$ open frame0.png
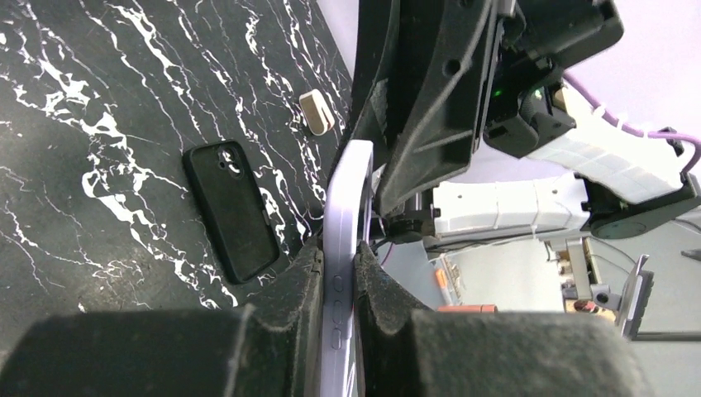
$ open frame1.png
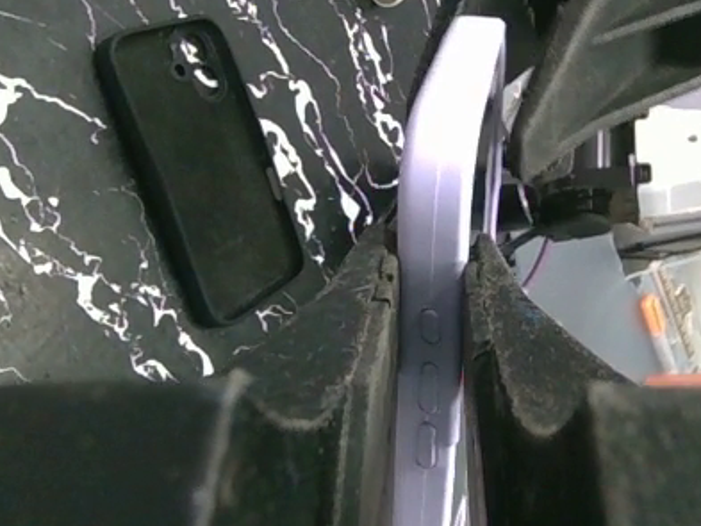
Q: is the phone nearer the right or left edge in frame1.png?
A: left
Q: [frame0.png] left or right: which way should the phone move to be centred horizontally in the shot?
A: right
